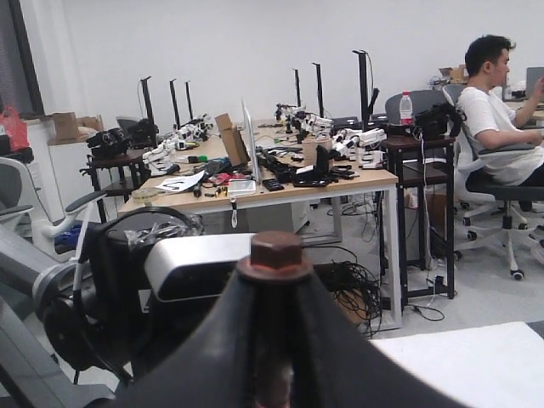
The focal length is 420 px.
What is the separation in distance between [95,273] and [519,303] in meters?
2.260

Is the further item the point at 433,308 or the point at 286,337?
the point at 433,308

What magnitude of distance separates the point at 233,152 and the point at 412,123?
915 mm

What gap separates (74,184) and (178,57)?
1.627 metres

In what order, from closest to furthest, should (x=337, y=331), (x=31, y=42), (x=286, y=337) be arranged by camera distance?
(x=337, y=331)
(x=286, y=337)
(x=31, y=42)

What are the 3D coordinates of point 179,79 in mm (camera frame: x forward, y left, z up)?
(4360, 960, 1105)

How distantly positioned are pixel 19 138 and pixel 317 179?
2.626m

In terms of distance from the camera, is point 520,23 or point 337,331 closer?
point 337,331

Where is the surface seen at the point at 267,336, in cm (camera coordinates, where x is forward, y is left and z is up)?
(10.5, 0.1, -3.8)

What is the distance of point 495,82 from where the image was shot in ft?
7.334

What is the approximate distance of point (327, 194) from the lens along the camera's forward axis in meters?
1.768

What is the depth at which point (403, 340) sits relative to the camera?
2.421ft

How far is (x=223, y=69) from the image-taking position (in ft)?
14.231

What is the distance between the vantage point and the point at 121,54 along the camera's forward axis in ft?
14.067

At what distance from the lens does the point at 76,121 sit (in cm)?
390.3

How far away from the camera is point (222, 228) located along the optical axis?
3.389 metres

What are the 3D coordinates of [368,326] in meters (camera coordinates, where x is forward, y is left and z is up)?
(1.953, -0.448, -0.656)

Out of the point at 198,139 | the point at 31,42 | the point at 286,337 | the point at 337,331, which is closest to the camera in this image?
the point at 337,331

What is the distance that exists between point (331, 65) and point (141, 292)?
4.360 m

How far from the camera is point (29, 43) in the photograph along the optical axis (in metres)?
4.021

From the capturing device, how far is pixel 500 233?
2581 mm

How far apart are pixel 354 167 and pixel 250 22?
9.055 feet

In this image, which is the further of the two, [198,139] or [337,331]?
[198,139]
